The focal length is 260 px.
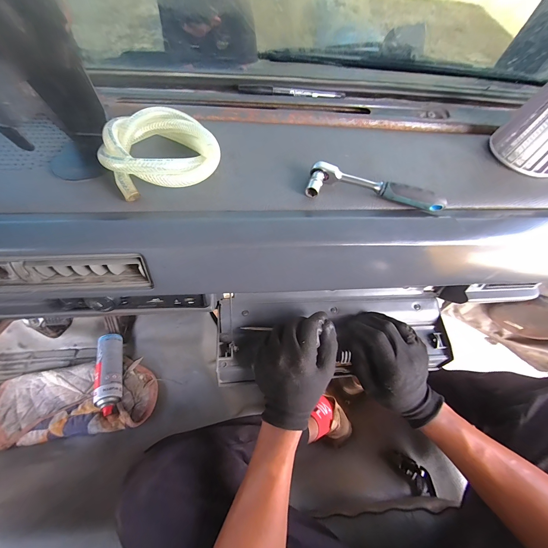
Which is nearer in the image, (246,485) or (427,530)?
(246,485)

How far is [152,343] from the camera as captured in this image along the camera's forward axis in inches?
32.05

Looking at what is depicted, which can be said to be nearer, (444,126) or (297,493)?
(444,126)

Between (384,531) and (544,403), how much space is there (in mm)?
322

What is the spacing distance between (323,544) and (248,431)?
0.186m

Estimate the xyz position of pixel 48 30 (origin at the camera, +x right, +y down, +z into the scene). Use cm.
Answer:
(-17.5, -18.8, 19.8)

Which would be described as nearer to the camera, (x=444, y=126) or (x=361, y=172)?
(x=361, y=172)

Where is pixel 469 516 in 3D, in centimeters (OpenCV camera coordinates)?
(31.7, 39.2, 41.5)

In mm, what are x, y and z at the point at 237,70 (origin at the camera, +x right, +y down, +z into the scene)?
(-46, -259, 326)

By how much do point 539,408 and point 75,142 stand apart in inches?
28.74

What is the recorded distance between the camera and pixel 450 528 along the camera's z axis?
406 millimetres

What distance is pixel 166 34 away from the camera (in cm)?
115.2

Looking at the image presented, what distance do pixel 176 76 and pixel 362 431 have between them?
854 millimetres

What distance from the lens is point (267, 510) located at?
29.9 centimetres

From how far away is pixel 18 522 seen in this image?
43.9cm

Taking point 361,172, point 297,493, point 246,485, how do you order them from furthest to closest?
1. point 297,493
2. point 246,485
3. point 361,172

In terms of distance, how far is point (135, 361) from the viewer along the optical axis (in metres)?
0.770

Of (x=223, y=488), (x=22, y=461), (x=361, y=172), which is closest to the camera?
(x=361, y=172)

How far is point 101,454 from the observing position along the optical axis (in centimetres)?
61.4

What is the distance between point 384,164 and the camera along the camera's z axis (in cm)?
29.0

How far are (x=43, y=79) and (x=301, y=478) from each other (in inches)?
30.78

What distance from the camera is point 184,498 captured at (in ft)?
1.096

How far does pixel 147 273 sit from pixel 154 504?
30.9 centimetres
